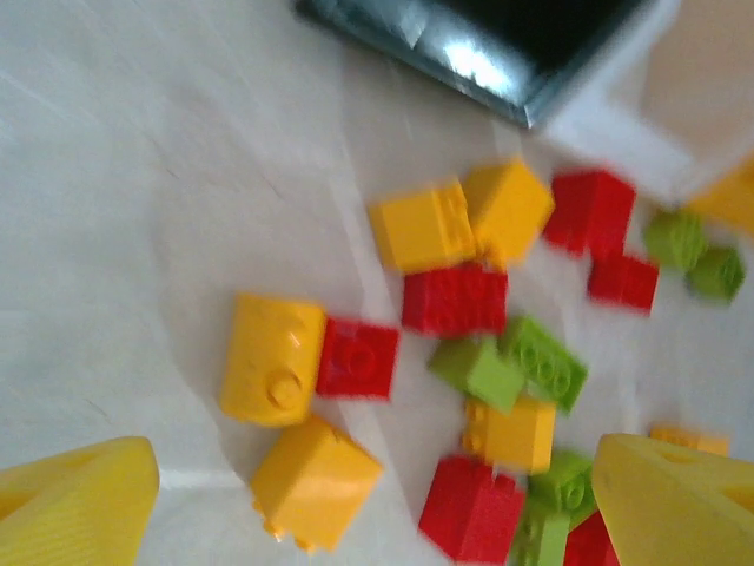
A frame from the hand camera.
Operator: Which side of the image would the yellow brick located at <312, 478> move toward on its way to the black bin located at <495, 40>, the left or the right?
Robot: Right.
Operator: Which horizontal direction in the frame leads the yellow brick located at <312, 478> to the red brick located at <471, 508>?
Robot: Right.
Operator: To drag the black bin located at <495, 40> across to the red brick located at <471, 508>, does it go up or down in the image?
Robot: Down.
